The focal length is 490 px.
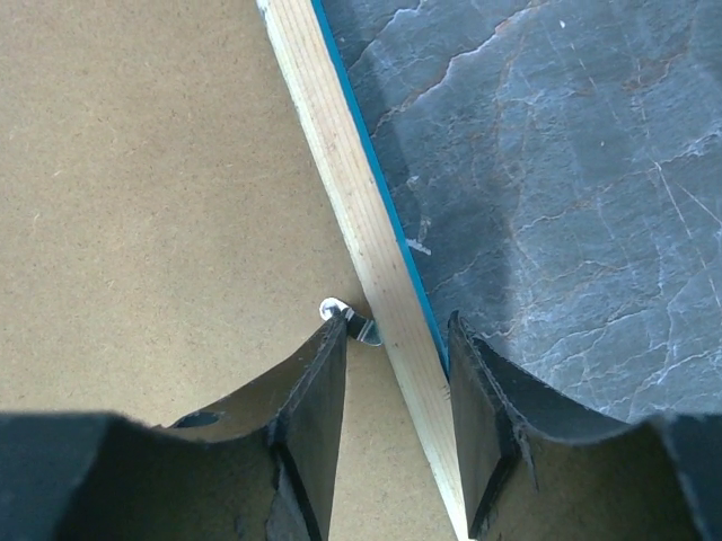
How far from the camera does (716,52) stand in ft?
0.439

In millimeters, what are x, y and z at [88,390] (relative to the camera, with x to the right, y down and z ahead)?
(-94, 42, 177)

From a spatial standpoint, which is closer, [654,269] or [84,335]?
[654,269]

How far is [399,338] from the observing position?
0.488 feet

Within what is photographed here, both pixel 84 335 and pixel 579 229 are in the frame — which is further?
pixel 84 335

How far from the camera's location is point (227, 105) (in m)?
0.153

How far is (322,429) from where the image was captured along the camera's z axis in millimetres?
97

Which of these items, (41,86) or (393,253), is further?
(41,86)

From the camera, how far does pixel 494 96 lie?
0.146m

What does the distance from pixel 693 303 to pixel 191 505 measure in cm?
15.6

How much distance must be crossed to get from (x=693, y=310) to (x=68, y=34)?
0.709 feet

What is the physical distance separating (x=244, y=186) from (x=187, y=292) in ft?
0.134

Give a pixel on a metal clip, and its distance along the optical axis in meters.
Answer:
(367, 329), 0.155 meters

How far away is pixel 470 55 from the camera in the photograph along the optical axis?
14.6 cm

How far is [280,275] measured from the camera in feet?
0.518

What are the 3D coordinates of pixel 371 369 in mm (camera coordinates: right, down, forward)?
(4, 32, 160)

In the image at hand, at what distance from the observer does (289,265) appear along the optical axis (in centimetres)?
15.7

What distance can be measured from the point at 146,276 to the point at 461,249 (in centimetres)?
10.5
